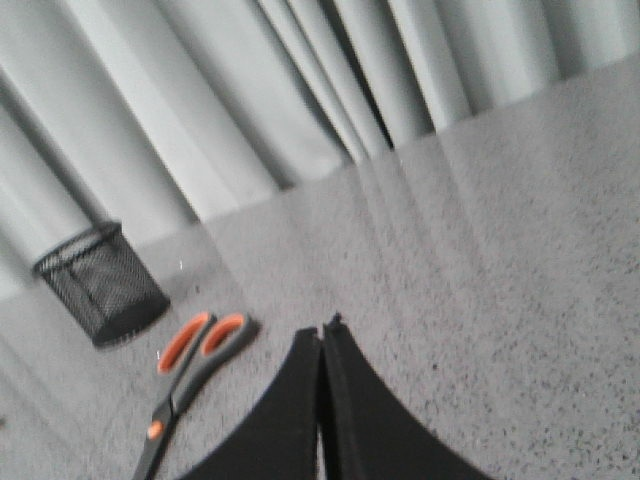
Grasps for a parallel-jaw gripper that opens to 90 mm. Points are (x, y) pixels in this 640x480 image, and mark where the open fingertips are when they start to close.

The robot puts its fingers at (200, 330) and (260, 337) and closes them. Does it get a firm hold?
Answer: No

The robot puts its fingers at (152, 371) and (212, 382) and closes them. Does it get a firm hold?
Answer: Yes

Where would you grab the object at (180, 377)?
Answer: [[156, 361], [218, 377]]

